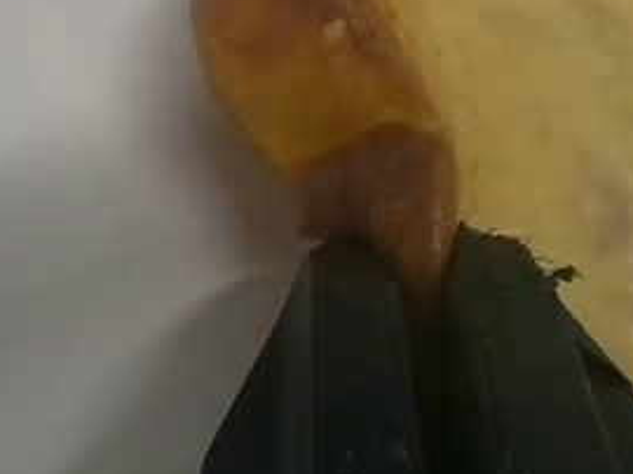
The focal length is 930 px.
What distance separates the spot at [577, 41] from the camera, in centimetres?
12.3 cm

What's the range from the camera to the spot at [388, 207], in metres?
0.089 m

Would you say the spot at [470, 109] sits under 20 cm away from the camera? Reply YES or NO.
YES

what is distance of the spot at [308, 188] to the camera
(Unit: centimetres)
9.9 cm

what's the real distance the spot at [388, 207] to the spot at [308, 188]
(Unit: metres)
0.013 m

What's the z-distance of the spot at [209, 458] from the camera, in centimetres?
6.8 cm

